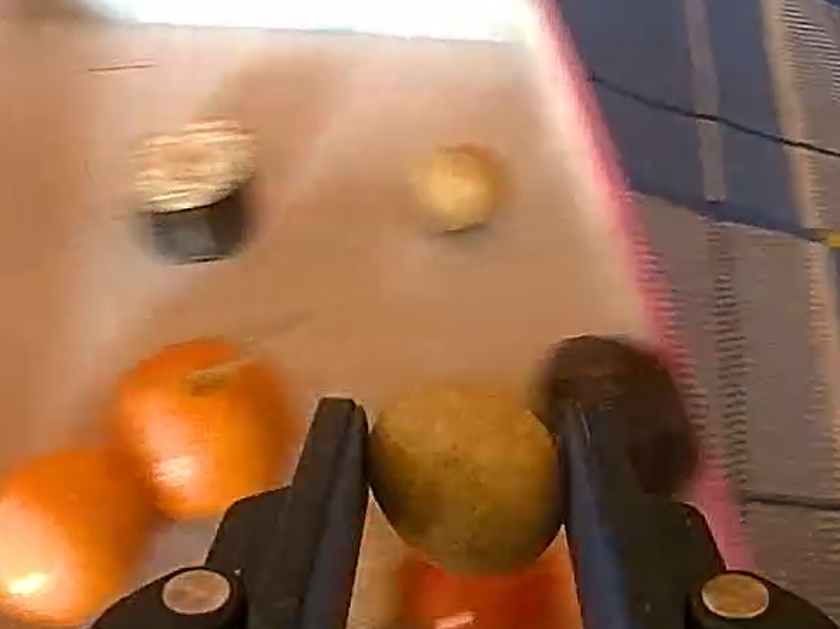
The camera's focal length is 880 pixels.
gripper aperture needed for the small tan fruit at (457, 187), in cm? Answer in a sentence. The physical width of the small tan fruit at (457, 187) comes out to 2.6 cm.
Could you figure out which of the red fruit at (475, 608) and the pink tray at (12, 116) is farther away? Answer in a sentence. Measured from the camera, the farther of the red fruit at (475, 608) and the pink tray at (12, 116) is the pink tray.
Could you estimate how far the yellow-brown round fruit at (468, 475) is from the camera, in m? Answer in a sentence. In camera coordinates, the yellow-brown round fruit at (468, 475) has a depth of 0.109 m.
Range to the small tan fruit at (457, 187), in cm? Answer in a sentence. Relative to the camera, the small tan fruit at (457, 187) sits at a depth of 24.8 cm.
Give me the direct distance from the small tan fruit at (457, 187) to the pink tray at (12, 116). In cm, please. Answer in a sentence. A straight line from the small tan fruit at (457, 187) to the pink tray at (12, 116) would be 13.9 cm long.
